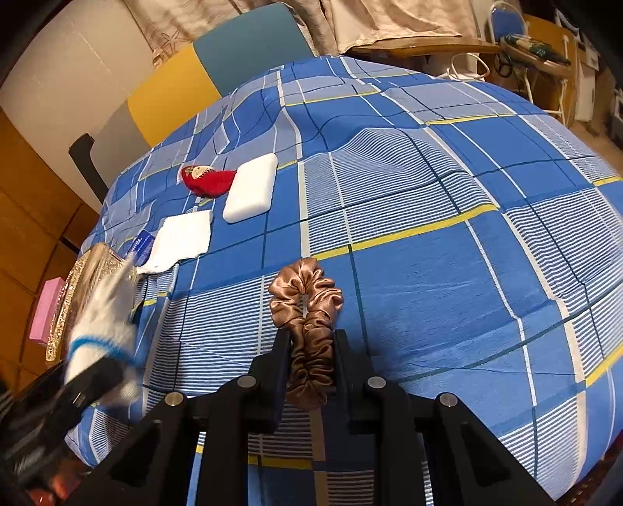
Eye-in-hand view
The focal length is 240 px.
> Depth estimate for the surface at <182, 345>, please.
The depth is 0.202 m.
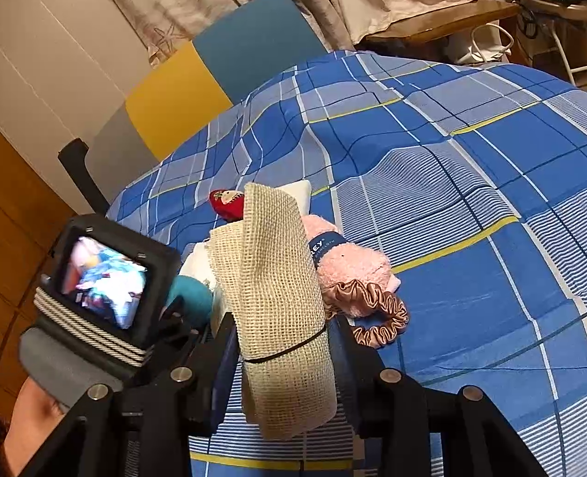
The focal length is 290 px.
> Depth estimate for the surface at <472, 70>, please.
The depth is 0.373 m.
